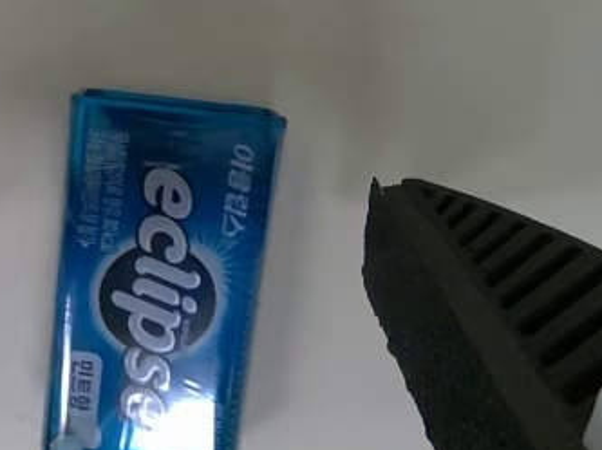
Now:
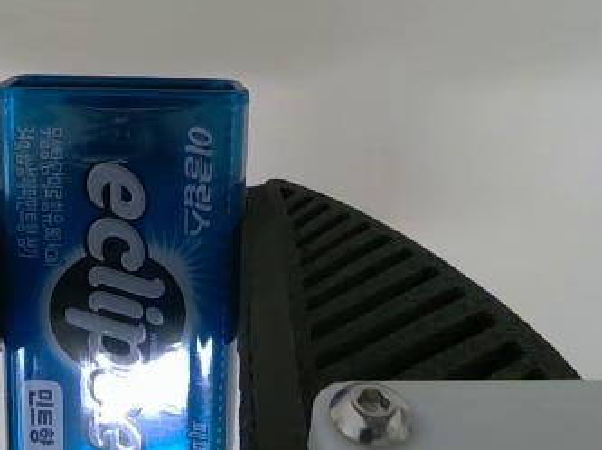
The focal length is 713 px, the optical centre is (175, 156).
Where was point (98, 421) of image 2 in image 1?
moved
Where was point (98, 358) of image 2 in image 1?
moved
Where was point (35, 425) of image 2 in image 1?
moved
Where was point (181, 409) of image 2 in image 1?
moved
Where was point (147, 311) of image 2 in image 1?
moved
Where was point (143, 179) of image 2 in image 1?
moved
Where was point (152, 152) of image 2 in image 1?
moved
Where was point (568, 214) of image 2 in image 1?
out of view
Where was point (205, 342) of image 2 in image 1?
moved
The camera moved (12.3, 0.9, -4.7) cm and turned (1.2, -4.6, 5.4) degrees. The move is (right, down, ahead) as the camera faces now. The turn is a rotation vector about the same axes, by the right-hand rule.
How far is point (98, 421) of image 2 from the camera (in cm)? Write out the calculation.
Same point in image 1: it moved, so can't triangulate
Depth: about 11.0 cm
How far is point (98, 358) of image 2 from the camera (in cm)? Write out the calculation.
Same point in image 1: it moved, so can't triangulate
Depth: about 10.9 cm
